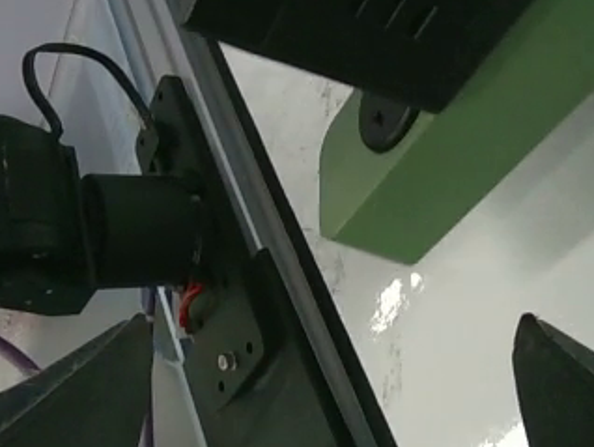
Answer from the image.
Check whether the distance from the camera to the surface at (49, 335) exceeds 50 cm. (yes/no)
Yes.

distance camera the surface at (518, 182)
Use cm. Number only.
23.5

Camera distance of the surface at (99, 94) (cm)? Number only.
59.4

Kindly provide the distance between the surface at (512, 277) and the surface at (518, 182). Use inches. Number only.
1.2

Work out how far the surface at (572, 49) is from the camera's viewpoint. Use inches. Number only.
5.8

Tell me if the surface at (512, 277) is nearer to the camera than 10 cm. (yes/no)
No.

